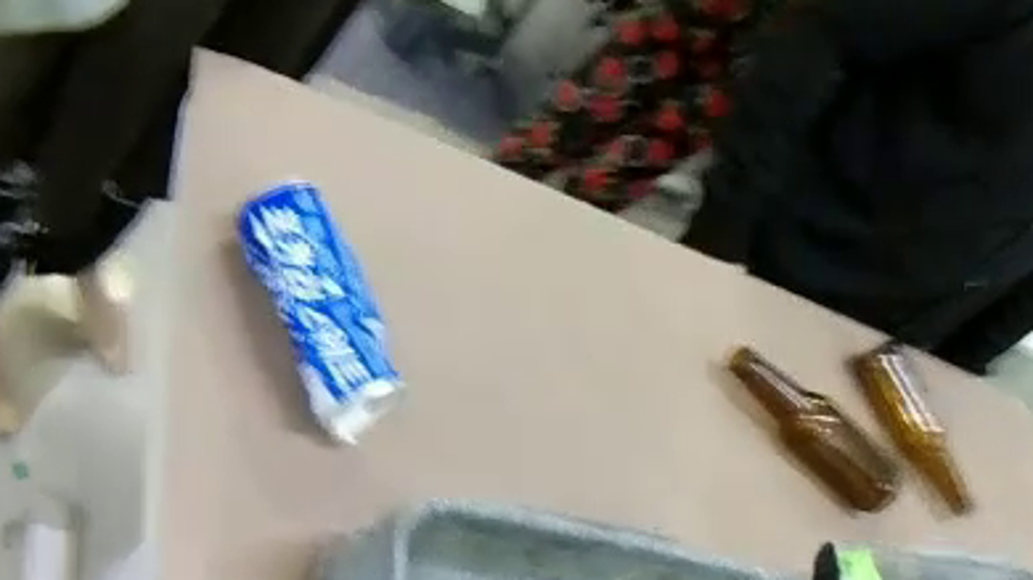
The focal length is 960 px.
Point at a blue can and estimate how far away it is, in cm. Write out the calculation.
Location: (297, 250)
Edge pixels: (271, 188), (372, 422)
Size in the image = √((372 − 271)² + (422 − 188)²) = 255 px
True size ≈ 13.7 cm
Depth = focal length × true size / size in the image = 960 × 13.7 / 255 = 51.6 cm
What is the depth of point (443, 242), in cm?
64.1
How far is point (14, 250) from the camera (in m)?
0.94
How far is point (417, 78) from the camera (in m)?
2.23
